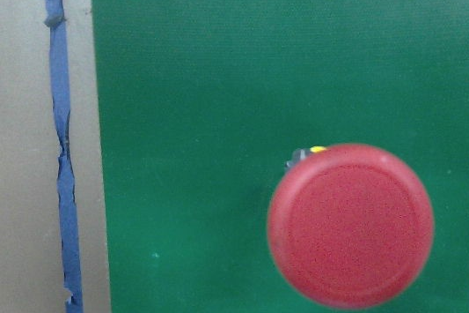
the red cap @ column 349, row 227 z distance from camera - 14.6 centimetres.
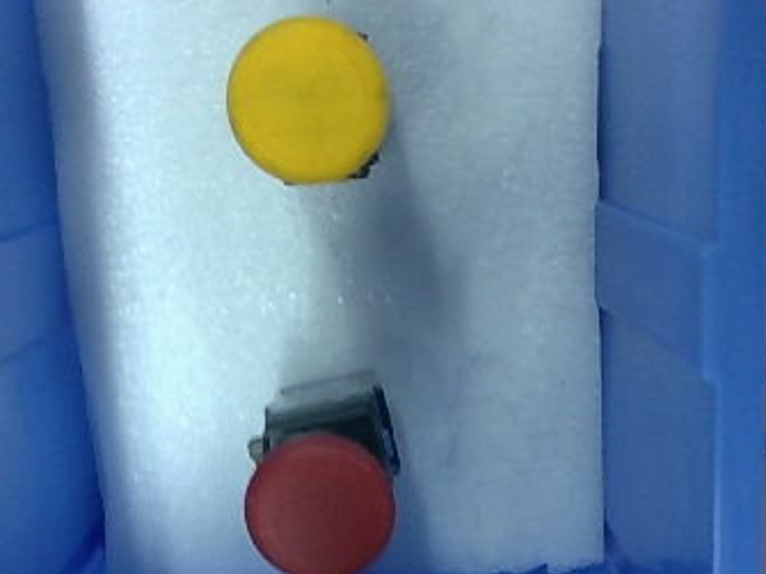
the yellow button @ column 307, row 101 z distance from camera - 24.4 centimetres.
